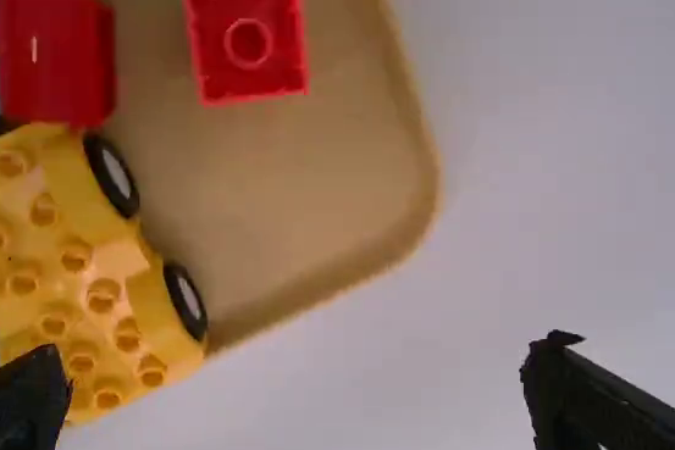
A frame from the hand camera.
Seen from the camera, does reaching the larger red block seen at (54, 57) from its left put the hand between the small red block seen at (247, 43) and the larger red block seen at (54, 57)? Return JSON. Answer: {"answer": "no"}
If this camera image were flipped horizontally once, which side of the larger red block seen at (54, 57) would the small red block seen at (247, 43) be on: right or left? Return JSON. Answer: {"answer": "left"}
